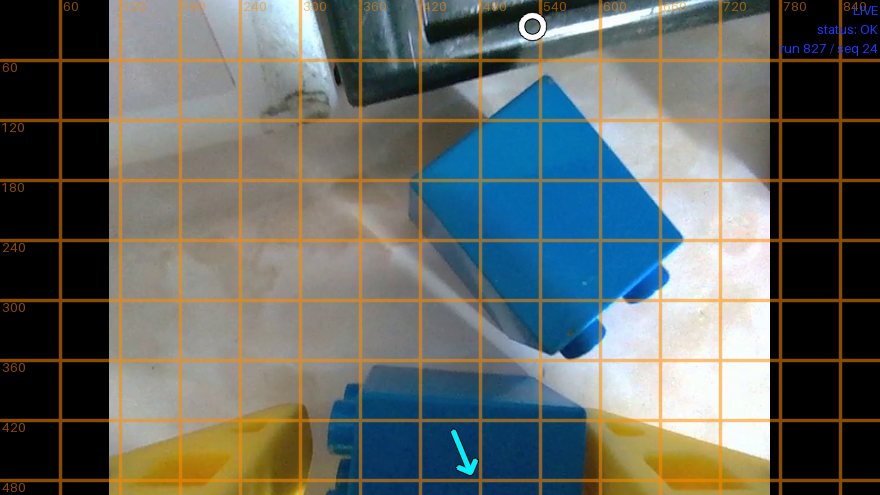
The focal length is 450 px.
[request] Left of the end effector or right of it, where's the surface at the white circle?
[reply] Hmm, right.
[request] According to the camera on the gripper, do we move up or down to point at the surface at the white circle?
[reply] The answer is up.
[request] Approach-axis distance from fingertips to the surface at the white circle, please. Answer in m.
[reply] 0.019 m.
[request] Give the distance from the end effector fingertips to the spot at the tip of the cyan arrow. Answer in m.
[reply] The spot at the tip of the cyan arrow is 0.024 m away.
